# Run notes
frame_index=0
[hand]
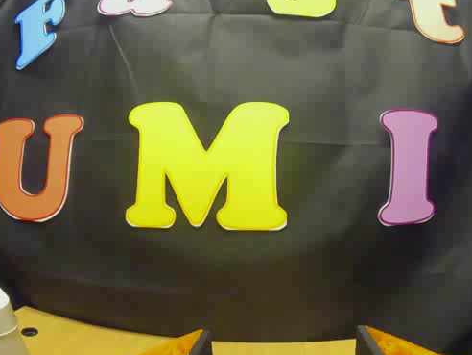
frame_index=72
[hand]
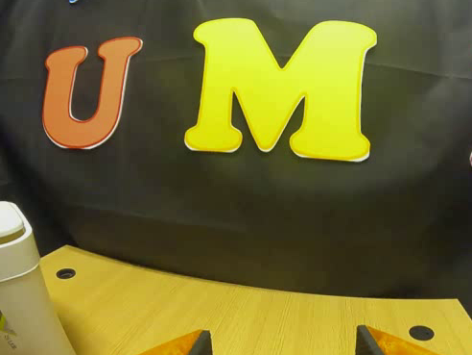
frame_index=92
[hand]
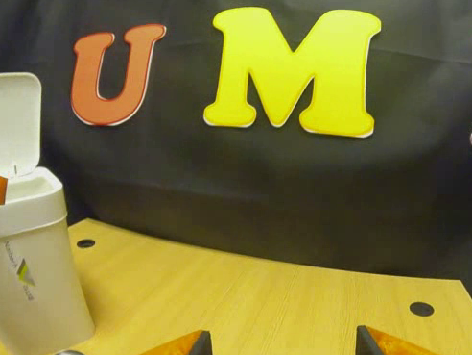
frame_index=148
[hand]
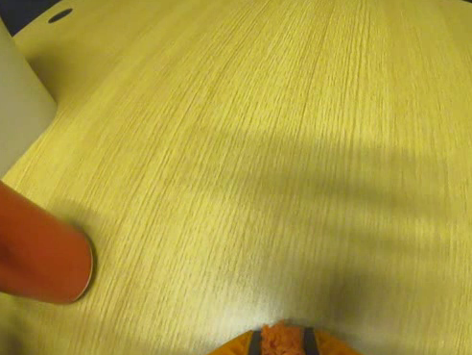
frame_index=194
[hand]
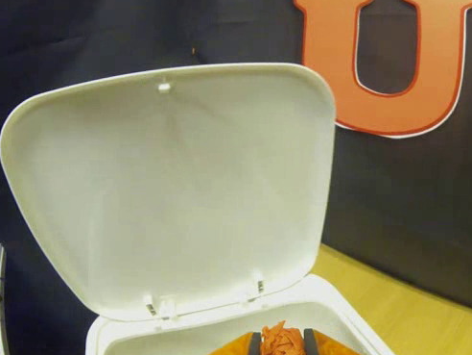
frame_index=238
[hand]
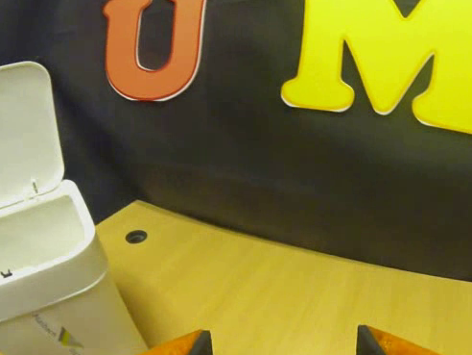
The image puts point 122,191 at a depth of 876 millimetres.
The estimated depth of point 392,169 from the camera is 470 millimetres.
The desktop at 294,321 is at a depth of 472 millimetres.
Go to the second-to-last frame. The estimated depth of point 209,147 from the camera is 189 millimetres.
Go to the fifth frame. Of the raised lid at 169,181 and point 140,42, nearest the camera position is the raised lid at 169,181.
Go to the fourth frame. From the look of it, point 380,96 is 230 millimetres from the camera.
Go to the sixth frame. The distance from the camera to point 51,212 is 398 millimetres.
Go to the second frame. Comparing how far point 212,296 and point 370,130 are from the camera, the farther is point 212,296.
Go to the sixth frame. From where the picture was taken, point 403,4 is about 355 millimetres away.
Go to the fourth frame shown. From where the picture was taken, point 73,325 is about 192 millimetres away.
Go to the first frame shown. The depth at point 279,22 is 717 millimetres.
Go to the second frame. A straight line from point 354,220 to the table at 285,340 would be 303 millimetres long.
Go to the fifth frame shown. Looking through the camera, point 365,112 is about 494 millimetres away.
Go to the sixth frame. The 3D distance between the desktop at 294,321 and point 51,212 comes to 438 millimetres.
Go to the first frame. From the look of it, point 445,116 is 625 millimetres from the camera.
